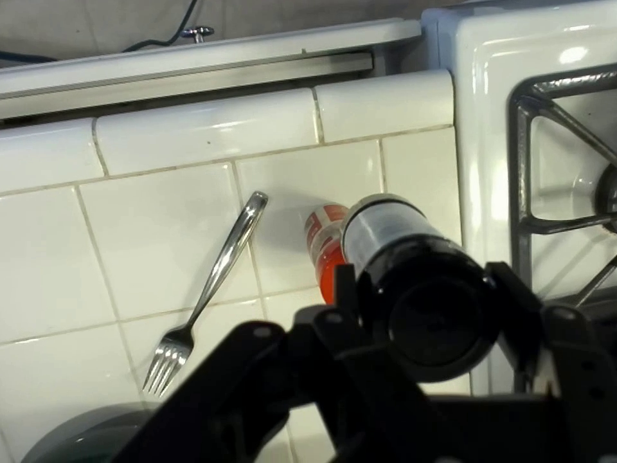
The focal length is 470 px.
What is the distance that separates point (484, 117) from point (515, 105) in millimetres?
25

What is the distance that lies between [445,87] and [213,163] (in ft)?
0.596

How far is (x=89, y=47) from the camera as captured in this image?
3.811 feet

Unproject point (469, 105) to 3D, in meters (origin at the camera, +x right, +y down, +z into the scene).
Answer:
(0.124, -0.097, 0.356)

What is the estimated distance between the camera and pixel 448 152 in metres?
0.363

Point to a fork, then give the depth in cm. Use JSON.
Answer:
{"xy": [218, 277], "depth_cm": 36.7}

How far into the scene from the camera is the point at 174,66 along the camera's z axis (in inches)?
15.04

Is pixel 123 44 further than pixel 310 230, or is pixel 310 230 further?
pixel 123 44

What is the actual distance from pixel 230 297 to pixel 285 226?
0.072 m

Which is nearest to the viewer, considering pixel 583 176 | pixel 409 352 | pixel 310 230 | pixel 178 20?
pixel 409 352

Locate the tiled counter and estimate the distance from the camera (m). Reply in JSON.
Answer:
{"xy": [160, 238], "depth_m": 0.362}

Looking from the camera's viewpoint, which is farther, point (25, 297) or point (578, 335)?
point (25, 297)

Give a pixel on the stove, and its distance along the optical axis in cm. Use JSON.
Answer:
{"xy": [482, 148], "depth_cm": 36.7}

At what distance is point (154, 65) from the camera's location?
381 millimetres

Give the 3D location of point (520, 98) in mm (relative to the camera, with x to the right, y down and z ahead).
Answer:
(164, -103, 355)

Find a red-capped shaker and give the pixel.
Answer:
[322,234]

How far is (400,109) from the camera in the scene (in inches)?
13.80

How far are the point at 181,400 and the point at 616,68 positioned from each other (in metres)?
0.409

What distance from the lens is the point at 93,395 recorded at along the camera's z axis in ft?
1.278

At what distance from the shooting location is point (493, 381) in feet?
1.399

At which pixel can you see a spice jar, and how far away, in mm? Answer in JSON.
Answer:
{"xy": [382, 227], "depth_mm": 185}

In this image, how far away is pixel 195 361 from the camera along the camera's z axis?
391 millimetres
